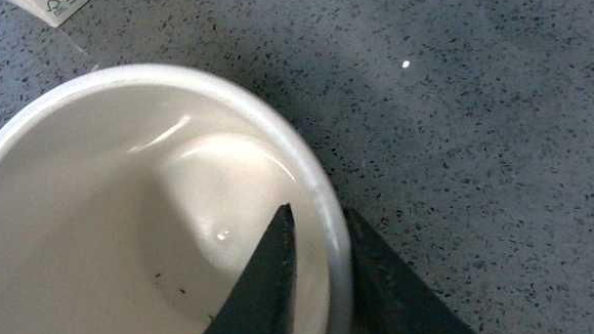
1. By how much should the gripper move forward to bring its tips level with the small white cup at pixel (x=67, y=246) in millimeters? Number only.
13
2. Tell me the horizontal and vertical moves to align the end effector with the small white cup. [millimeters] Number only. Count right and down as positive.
[-69, 25]
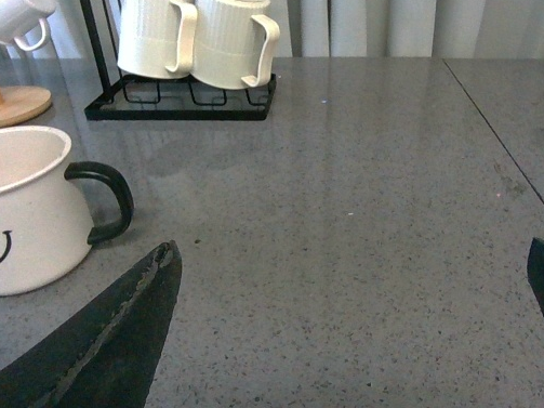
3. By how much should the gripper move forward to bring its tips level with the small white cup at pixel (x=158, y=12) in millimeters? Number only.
393
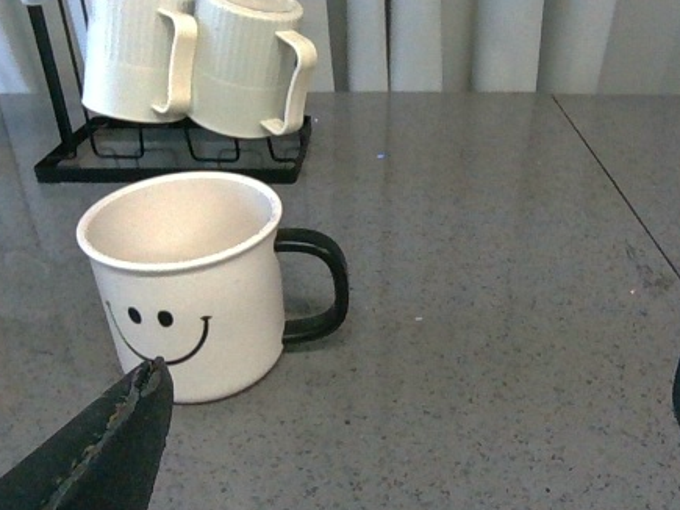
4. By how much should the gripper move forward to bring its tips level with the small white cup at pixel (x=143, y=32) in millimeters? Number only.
393
